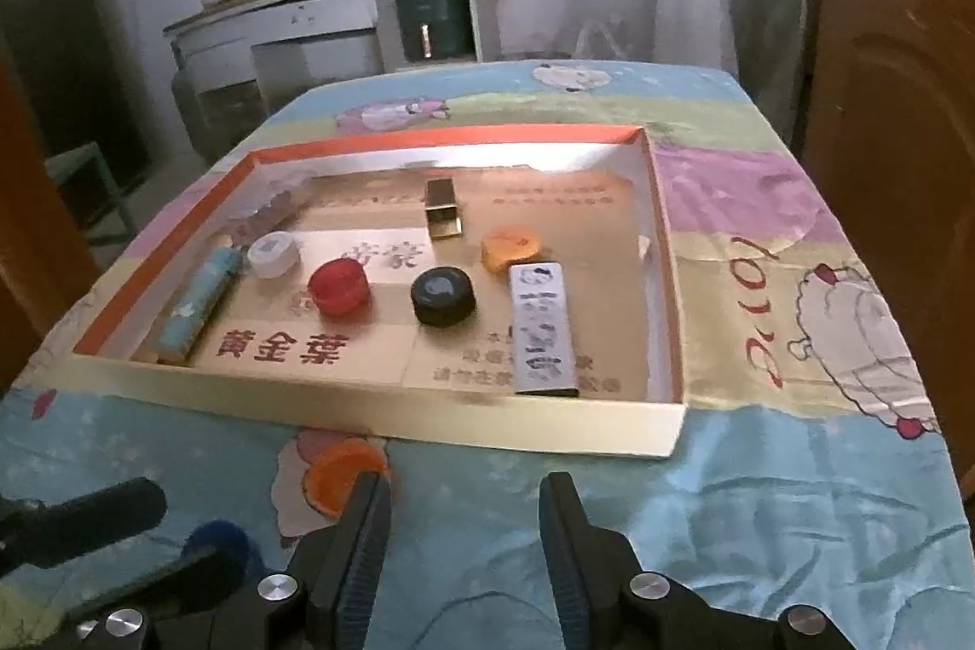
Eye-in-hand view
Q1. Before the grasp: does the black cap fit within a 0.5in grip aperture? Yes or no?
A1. no

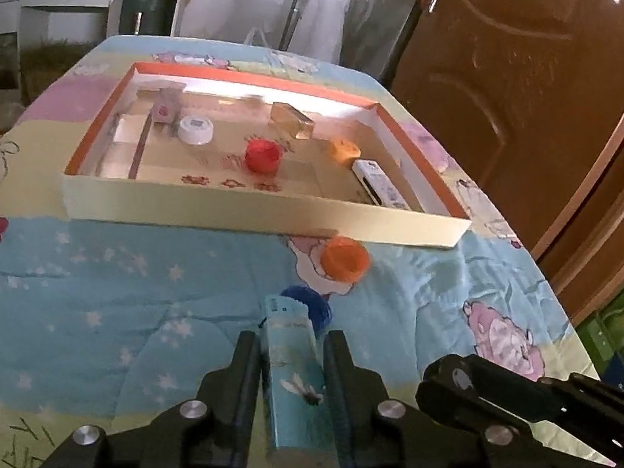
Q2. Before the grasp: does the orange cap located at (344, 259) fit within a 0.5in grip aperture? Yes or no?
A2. no

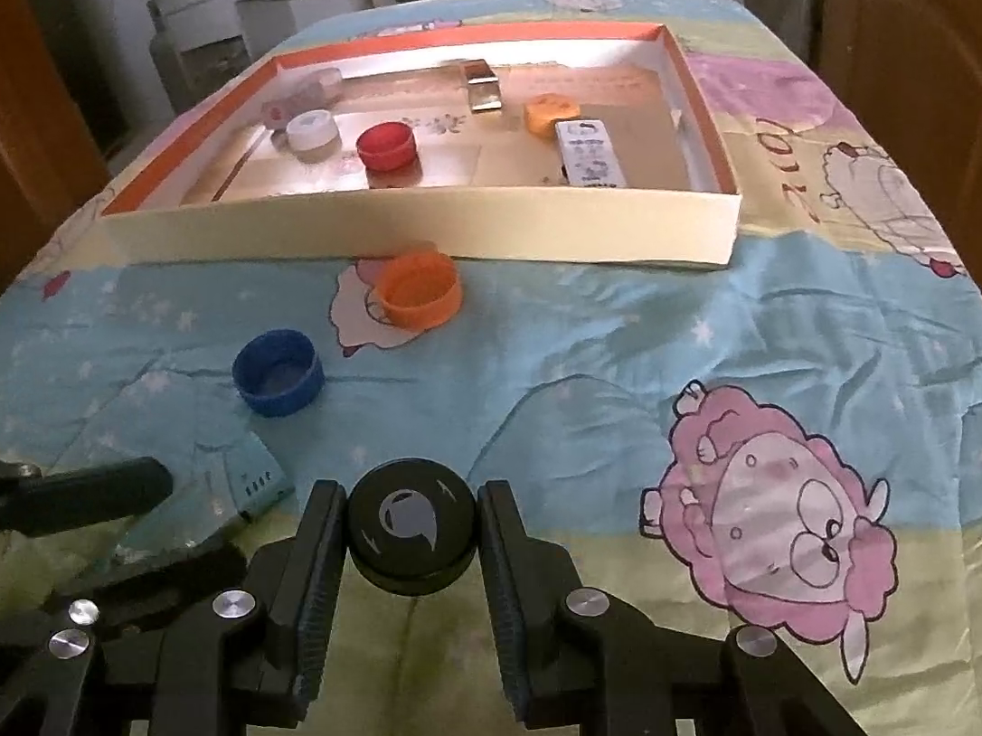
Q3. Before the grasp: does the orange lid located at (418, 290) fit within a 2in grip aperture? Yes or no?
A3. yes

